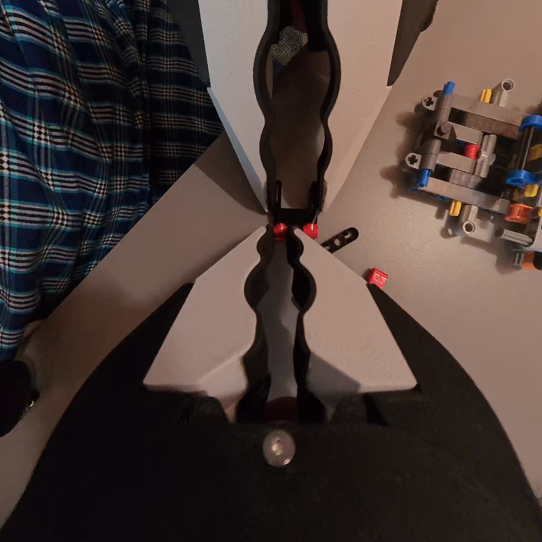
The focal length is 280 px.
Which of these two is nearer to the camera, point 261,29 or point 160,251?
point 261,29

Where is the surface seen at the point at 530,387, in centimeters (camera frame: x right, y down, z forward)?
(14.6, 6.5, 15.4)

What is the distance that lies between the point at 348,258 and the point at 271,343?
6.4 centimetres

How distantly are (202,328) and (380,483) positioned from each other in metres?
0.053

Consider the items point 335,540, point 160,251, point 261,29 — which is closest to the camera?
point 335,540

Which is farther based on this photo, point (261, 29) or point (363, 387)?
point (261, 29)

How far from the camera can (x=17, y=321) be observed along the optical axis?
5.34 inches

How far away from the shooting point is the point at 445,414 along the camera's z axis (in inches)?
2.32

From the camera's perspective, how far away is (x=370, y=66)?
9.7cm

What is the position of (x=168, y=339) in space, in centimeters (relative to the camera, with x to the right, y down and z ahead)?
(-2.7, 1.8, 7.6)

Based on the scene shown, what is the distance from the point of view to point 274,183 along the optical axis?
0.450 ft

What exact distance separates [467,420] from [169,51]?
263mm

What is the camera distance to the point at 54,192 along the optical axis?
0.442 ft

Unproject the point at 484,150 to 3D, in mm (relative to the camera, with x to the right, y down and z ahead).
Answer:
(116, -65, 142)

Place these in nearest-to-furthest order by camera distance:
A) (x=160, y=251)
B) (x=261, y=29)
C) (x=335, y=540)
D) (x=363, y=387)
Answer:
(x=335, y=540) → (x=363, y=387) → (x=261, y=29) → (x=160, y=251)

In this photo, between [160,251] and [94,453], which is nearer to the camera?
[94,453]

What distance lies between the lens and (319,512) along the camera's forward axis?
0.144ft

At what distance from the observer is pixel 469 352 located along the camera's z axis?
155 millimetres

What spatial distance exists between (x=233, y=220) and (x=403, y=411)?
0.124 m

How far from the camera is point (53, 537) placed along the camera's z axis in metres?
0.043

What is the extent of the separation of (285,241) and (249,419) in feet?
0.332

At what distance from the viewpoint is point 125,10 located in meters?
0.183
